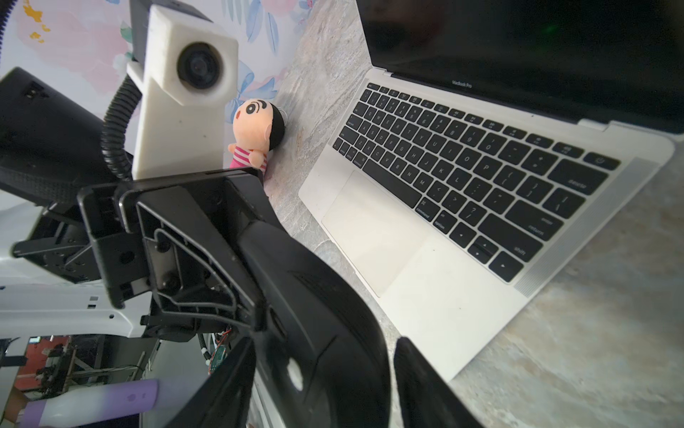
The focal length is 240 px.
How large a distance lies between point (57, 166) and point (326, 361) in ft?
0.635

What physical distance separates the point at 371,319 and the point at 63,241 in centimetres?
26.3

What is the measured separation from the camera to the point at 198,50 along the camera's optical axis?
0.110 m

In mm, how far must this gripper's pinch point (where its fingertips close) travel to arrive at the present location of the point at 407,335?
167

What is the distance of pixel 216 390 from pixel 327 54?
540 mm

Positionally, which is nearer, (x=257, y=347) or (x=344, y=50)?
(x=257, y=347)

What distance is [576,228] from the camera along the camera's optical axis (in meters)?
0.168

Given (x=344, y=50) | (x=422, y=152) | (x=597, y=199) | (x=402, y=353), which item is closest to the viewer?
(x=402, y=353)

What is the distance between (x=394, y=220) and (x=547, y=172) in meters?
0.133

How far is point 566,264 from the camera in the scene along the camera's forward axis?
169mm

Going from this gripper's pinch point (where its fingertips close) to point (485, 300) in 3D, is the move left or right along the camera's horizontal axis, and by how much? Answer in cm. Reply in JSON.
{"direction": "right", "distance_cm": 12.8}

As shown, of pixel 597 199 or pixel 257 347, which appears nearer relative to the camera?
pixel 257 347

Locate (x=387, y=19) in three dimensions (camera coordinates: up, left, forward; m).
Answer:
(0.199, -0.067, 0.263)

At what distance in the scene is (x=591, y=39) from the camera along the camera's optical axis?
0.488ft

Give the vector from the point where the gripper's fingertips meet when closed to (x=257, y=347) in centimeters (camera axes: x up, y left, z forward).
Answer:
(-0.4, 3.1, 1.1)

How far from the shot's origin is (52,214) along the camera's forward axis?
0.174 m

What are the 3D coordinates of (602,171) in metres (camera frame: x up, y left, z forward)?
(0.027, -0.190, 0.165)

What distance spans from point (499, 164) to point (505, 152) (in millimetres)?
11

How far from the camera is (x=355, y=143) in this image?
346 millimetres

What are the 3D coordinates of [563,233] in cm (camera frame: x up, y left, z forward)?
(-1.3, -16.9, 17.1)

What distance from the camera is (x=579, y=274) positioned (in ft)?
0.537

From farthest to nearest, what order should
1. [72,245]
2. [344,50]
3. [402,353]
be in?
[344,50], [72,245], [402,353]

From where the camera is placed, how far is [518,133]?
20.4 centimetres

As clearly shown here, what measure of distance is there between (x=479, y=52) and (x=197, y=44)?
22.3cm

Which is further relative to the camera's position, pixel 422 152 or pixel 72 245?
pixel 422 152

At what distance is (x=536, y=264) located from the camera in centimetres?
17.7

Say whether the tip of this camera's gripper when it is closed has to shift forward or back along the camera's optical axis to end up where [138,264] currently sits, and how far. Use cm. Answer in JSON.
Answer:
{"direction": "forward", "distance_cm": 3.9}
